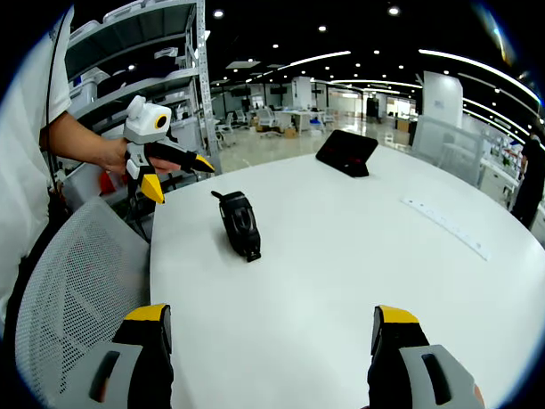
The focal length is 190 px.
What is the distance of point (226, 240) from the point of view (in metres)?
0.320

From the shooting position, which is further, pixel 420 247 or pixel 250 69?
pixel 250 69

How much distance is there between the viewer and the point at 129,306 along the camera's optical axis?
0.190 meters

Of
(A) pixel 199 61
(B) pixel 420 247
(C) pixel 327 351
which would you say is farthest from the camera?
(A) pixel 199 61

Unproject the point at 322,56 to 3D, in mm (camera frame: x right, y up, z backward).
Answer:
(1286, 3842, -3634)

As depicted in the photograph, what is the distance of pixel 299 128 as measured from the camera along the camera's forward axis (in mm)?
3906

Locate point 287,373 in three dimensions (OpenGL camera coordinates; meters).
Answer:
(0.015, -0.173, -0.135)

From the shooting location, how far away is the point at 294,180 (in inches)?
19.99

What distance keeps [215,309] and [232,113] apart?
5.352 m

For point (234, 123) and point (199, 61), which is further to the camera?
point (234, 123)

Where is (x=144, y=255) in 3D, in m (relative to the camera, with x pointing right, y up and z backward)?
(-0.253, -0.097, -0.301)

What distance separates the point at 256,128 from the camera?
4.369 metres

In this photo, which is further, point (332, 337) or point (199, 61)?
point (199, 61)

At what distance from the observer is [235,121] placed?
4.900 metres

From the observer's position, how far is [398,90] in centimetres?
408.8

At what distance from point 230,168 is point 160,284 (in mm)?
2379

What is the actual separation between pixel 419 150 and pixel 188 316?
1.200 metres

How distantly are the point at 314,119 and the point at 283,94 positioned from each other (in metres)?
1.878

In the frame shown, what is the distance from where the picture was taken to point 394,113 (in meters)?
4.387

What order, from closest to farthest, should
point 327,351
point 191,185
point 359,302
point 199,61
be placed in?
point 327,351 < point 359,302 < point 191,185 < point 199,61

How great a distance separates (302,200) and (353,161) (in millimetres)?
252

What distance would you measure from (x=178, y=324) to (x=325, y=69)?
20.698ft

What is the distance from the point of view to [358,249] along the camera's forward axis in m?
0.284
